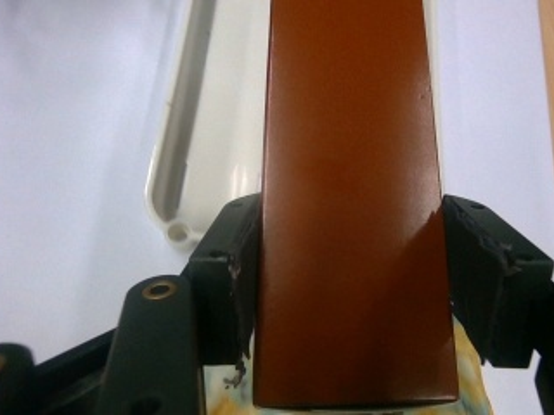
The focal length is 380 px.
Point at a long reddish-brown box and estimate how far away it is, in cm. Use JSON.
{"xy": [354, 350], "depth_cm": 7.7}
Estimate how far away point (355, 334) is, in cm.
7.8
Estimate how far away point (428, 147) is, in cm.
9.0
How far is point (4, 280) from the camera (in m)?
0.230
